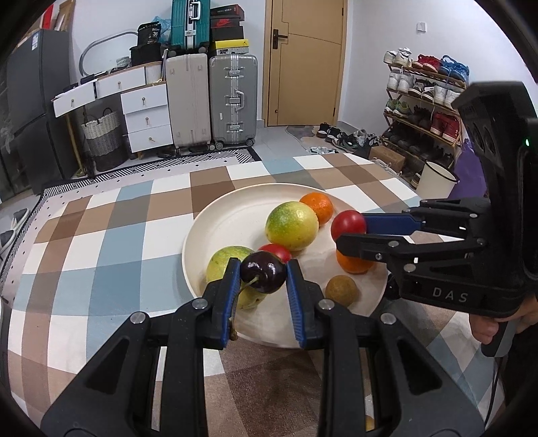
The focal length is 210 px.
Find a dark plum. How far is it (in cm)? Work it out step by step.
Position in the image: (262, 269)
Edges: (244, 258), (282, 284)
Apparent size = √((282 − 244)² + (284 − 258)²) = 46 px
Physical size ≈ 2.6 cm
Distance = focal length × physical size ÷ apparent size = 210 × 2.6 ÷ 46 = 11.9 cm
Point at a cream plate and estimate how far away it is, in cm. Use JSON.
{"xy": [232, 220], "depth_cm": 23.7}
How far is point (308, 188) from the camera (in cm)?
25.4
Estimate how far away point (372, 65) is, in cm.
158.6
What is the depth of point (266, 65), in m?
1.72
